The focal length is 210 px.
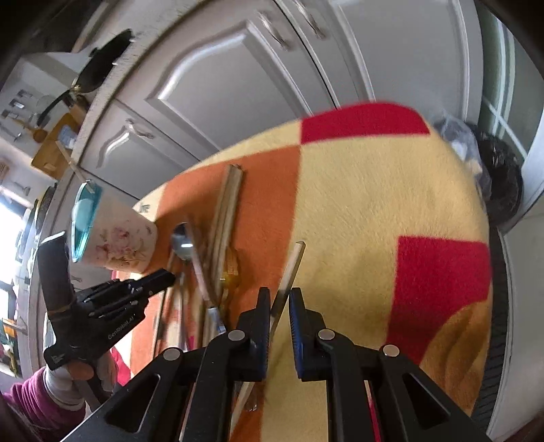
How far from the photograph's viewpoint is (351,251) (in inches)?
5.49

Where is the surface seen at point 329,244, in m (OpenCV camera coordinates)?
(0.041, 0.003, 0.149)

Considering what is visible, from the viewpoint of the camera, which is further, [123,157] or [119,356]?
[123,157]

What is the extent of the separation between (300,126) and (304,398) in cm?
25.6

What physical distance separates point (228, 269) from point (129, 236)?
170 mm

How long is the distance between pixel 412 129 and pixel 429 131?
0.017 meters

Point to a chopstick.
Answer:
(291,269)

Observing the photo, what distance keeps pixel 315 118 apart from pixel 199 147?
46.7 cm

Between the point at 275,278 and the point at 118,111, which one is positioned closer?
the point at 275,278

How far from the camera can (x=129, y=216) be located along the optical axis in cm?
24.5

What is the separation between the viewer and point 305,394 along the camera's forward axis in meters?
0.119

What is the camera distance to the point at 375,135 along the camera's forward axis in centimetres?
15.6

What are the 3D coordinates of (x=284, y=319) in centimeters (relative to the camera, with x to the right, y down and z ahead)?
(0.8, 5.8, 14.9)

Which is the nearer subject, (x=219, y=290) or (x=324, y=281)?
(x=324, y=281)

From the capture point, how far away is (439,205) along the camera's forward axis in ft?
0.370

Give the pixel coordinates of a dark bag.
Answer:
(500, 177)

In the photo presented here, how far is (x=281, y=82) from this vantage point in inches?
14.20

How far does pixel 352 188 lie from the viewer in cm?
15.3

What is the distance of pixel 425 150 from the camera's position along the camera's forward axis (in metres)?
0.127
